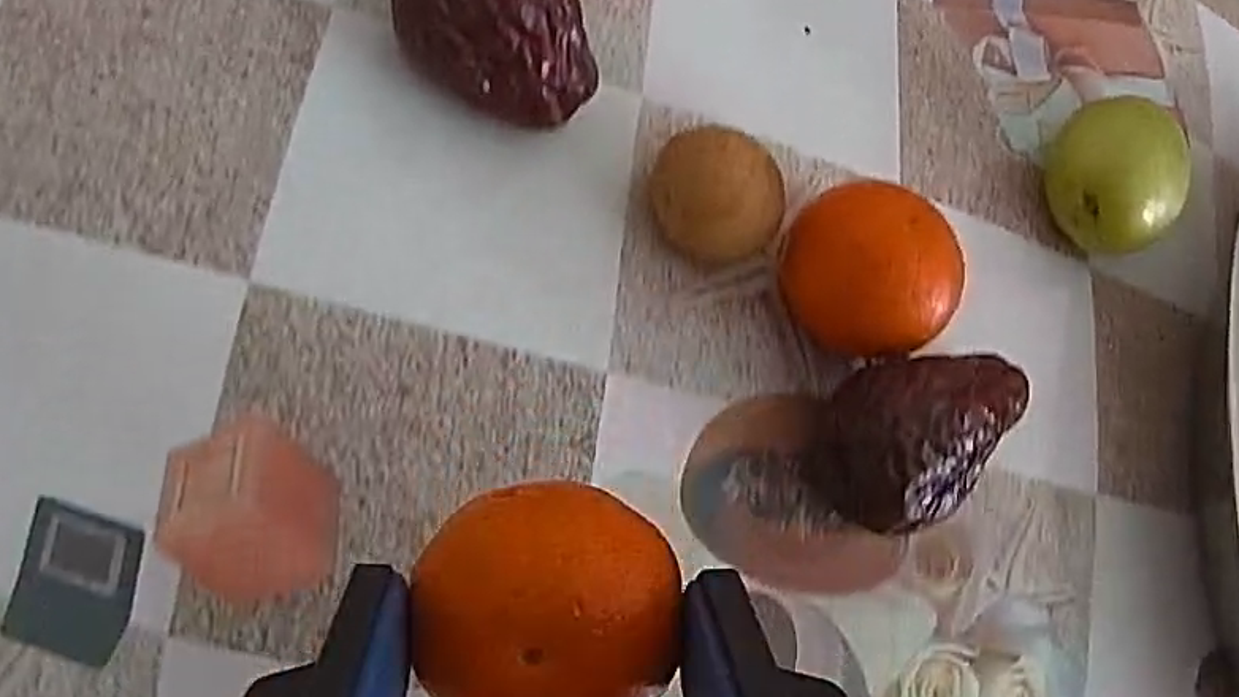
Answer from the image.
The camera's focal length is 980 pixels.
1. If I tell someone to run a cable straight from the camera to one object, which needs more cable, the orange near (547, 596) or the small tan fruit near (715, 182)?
the small tan fruit
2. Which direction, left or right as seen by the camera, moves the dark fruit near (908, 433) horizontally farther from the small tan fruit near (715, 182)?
right
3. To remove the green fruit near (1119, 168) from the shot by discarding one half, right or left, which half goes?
right
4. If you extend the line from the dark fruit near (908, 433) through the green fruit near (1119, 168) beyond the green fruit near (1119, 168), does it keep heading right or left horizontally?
right
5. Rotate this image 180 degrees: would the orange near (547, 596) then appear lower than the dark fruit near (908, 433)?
no
